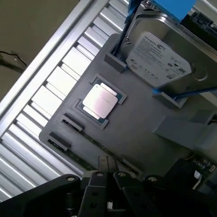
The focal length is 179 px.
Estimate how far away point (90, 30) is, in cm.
28.4
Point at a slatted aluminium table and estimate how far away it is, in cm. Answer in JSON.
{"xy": [43, 103], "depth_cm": 28.6}
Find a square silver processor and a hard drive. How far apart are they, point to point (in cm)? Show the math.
Square silver processor: pixel (100, 101), depth ≈ 26.3 cm
Hard drive: pixel (161, 54), depth ≈ 17.3 cm
Gap across the image ≈ 6.9 cm
Depth gap = 26.3 − 17.3 = 9.0 cm
Straight-line distance = √(gap across the image² + depth gap²) = √(6.9² + 9.0²) = 11.3 cm
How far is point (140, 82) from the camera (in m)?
0.276
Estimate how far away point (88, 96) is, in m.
0.263
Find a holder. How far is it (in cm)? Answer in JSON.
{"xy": [138, 131], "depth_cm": 27.7}
